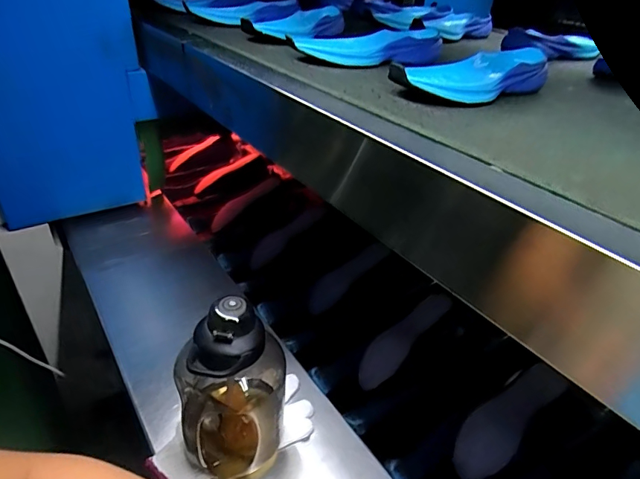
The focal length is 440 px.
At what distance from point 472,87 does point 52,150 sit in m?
1.26

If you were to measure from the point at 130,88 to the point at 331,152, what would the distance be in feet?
1.92

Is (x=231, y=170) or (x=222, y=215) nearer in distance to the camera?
(x=222, y=215)

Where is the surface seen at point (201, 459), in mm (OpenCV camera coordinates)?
(-137, 254, 507)

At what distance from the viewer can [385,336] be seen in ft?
2.49

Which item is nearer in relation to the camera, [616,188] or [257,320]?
[616,188]

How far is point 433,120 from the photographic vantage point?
457mm

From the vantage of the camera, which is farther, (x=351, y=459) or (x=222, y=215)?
(x=222, y=215)

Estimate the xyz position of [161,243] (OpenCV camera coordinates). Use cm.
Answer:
(-32.6, 0.8, 90.3)

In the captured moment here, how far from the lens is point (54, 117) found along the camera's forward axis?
3.916ft

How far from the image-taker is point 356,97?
50.9 cm

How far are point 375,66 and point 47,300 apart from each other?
833 mm

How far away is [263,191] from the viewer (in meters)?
1.05

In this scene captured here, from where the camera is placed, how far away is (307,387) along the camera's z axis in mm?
639

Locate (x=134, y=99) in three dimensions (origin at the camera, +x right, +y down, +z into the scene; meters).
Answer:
(-0.383, -0.290, 0.905)

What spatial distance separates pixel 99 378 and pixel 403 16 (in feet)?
3.77

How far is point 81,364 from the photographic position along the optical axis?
1041 mm

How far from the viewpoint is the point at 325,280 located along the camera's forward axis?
87.0 centimetres

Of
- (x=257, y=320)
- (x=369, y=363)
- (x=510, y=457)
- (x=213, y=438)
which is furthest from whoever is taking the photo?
(x=369, y=363)

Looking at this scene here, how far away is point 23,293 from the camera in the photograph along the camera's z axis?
919 mm

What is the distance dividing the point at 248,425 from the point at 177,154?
89.4cm

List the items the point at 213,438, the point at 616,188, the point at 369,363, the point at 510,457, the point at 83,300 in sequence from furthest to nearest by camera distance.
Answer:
the point at 83,300 → the point at 369,363 → the point at 510,457 → the point at 213,438 → the point at 616,188

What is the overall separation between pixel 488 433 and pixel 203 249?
2.061ft
